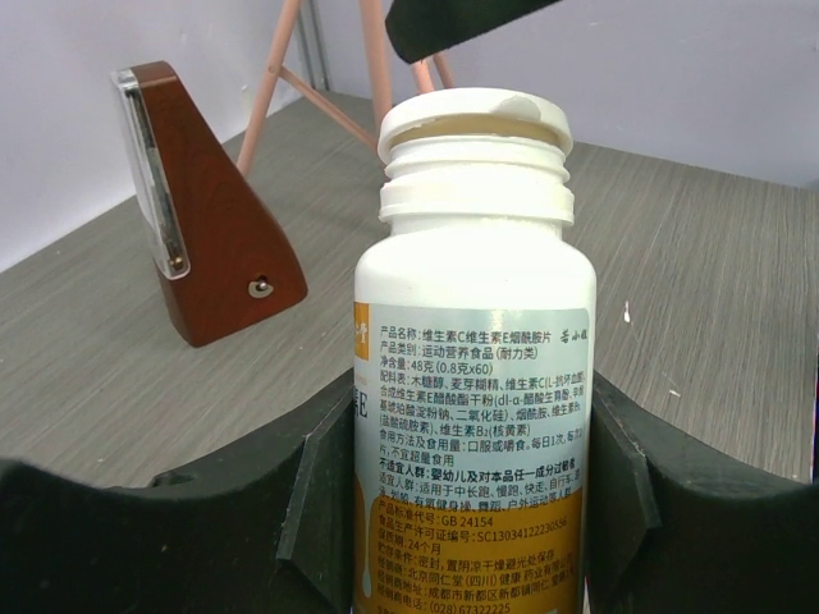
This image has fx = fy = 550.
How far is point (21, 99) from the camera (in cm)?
52.4
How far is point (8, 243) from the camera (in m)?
0.544
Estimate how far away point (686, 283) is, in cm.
50.3
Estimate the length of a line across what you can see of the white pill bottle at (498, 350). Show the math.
True size ≈ 4.5 cm
Edges: (355, 350), (593, 350)
Size in pixels = 593 - 355 = 238 px
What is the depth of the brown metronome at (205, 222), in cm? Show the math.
True size ≈ 20.4 cm
Edges: (138, 65), (250, 325)
Size in pixels = √((250 - 138)² + (325 - 65)²) = 283 px
Distance from the camera = focal length × true size / size in pixels = 550 × 20.4 / 283 = 39.6 cm
